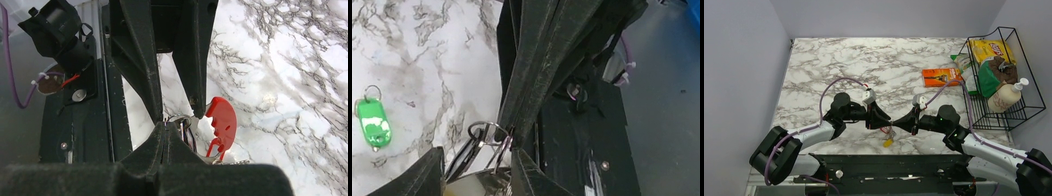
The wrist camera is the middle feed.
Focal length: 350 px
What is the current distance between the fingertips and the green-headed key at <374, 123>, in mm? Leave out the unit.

184

